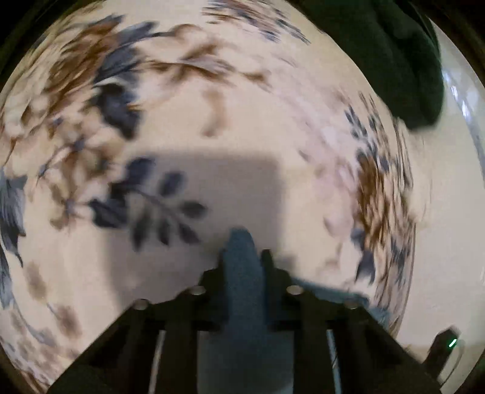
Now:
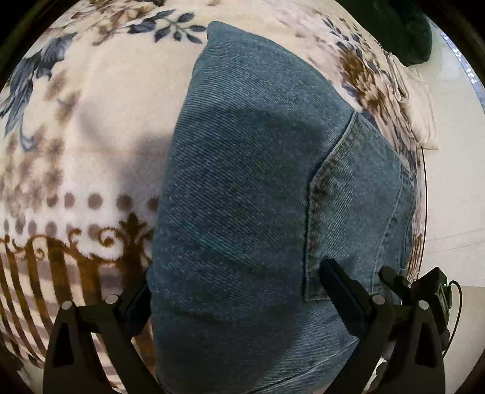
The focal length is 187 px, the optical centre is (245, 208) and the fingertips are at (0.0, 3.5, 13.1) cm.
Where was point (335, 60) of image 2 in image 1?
[351, 198]
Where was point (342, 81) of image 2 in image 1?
[352, 231]
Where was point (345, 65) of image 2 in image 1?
[360, 196]
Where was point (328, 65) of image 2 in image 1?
[343, 214]
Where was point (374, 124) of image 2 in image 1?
[371, 266]
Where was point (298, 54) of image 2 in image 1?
[312, 232]
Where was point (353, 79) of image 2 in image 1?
[364, 212]
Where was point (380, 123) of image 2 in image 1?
[378, 255]
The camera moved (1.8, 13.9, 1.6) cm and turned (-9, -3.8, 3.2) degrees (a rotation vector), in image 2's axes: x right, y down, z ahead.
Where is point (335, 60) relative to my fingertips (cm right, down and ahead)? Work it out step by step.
Match in image 1: (351, 198)
Lens distortion: too large to triangulate
Estimated depth ≈ 15.7 cm
Right of the camera ≈ 11.3 cm
Down from the camera ≈ -18.7 cm
Offset = (right, down, depth) - fingertips = (11.3, -18.7, 15.7) - (0.0, 3.5, 13.1) = (11.3, -22.2, 2.6) cm
Between the fingers? no
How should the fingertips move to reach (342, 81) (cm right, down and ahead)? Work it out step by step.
Match in image 1: (352, 231)
Lens distortion: too large to triangulate
Estimated depth ≈ 15.8 cm
Right of the camera ≈ 11.3 cm
Down from the camera ≈ -14.8 cm
Offset = (right, down, depth) - fingertips = (11.3, -14.8, 15.8) - (0.0, 3.5, 13.1) = (11.3, -18.3, 2.7) cm
Between the fingers? no
